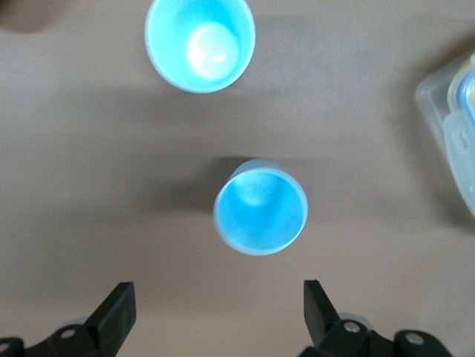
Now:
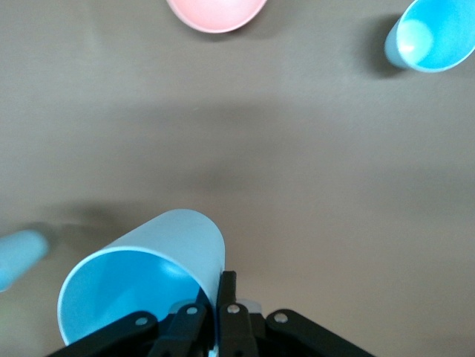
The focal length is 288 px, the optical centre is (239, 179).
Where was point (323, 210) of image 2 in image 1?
[135, 256]
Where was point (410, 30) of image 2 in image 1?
[210, 35]
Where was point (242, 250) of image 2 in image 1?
[44, 306]
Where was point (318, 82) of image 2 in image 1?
[106, 95]
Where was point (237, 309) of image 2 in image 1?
on the gripper
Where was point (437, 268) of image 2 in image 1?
[274, 319]
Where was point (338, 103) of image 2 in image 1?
[135, 124]
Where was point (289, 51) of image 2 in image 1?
[62, 53]
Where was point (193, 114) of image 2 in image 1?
out of view
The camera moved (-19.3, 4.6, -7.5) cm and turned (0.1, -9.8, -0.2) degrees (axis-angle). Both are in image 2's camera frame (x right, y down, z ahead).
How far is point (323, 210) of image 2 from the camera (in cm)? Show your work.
In image 1: (135, 256)
Lens distortion: small
Without the rotation = (135, 256) rotated by (-0.1, 9.8, 0.2) degrees = (188, 253)
Disparity in x = 188 - 323 = -135 px
Pixels from centre = 188 - 239 = -51 px
Depth = (focal length · move right - pixels from centre · move ahead) / disparity = (288 · (-19.3) - (-51) · (-7.5)) / (-135) = (-5558.4 - 382.5) / (-135) = -5940.9 / (-135) = 44.0 cm
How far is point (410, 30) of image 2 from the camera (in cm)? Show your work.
In image 1: (210, 35)
Lens distortion: small
Without the rotation = (210, 35) rotated by (-0.1, 9.8, 0.2) degrees = (260, 36)
Disparity in x = 260 - 410 = -150 px
Pixels from centre = 260 - 239 = 21 px
Depth = (focal length · move right - pixels from centre · move ahead) / disparity = (288 · (-19.3) - 21 · (-7.5)) / (-150) = (-5558.4 - (-157.5)) / (-150) = -5400.9 / (-150) = 36.0 cm
